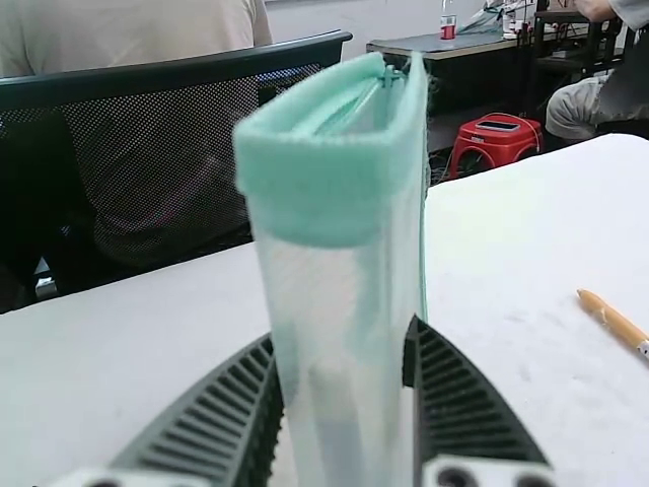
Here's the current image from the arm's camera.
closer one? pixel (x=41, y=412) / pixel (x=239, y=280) pixel (x=41, y=412)
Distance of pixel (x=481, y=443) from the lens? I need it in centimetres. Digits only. 8.4
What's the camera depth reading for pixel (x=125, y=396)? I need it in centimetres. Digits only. 33.3
